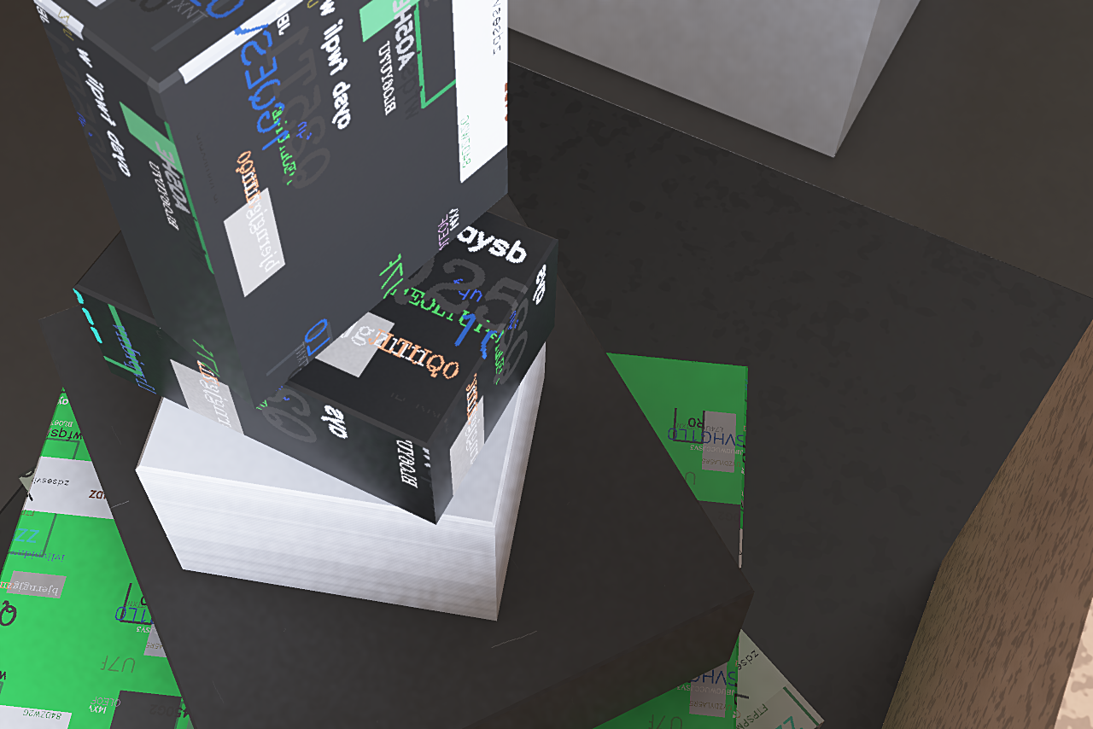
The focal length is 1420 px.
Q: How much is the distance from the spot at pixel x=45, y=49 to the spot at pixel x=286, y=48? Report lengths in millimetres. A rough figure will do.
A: I'd say 1726 mm.
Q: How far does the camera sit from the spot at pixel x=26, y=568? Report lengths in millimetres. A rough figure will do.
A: Roughly 398 mm from the viewpoint.
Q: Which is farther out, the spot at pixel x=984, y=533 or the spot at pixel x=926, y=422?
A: I'd go with the spot at pixel x=926, y=422.
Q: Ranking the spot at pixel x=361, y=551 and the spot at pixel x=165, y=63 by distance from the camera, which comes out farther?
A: My answer is the spot at pixel x=361, y=551.
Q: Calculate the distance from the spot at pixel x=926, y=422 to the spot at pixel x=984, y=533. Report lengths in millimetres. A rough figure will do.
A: It's about 112 mm.
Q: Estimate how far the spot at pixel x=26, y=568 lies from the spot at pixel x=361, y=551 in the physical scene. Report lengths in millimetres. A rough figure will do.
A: Just about 133 mm.
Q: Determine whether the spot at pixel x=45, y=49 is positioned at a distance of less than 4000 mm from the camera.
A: Yes.
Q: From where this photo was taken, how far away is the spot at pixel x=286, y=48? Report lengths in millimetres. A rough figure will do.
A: 212 mm.
